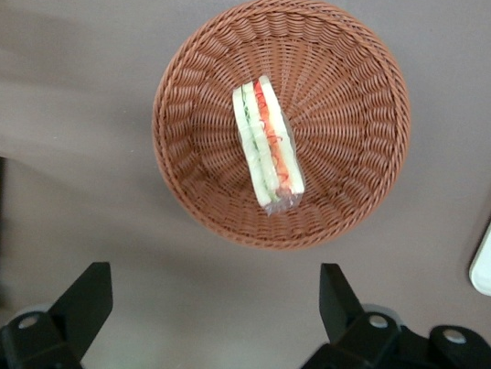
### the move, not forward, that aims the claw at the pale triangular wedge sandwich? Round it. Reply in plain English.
4cm to the right and 3cm up.

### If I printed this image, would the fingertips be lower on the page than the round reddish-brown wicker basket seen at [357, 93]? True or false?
True.

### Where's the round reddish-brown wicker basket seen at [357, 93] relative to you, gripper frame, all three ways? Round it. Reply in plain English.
Go 15cm to the right, 8cm up and 29cm forward.

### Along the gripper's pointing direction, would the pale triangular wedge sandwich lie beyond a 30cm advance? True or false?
False

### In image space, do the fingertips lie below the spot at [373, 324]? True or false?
False.

